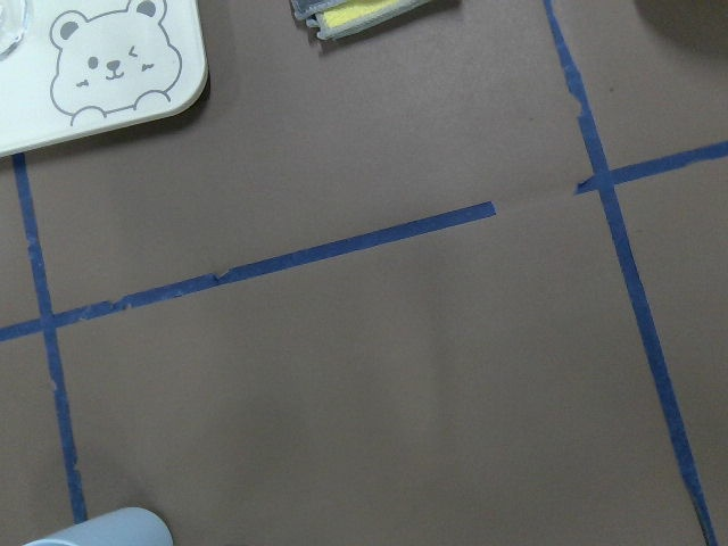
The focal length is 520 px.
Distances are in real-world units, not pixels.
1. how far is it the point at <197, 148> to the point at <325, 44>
Roughly 11.7 cm.
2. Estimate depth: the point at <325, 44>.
Roughly 36.9 cm from the viewpoint.
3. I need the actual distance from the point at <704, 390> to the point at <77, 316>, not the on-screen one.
They're about 41.8 cm apart.
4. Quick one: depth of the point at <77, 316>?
Roughly 37.2 cm.
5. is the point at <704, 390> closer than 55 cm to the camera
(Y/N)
Y
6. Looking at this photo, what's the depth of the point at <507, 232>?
Looks like 34.4 cm.
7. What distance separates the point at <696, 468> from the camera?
Maybe 32.0 cm.
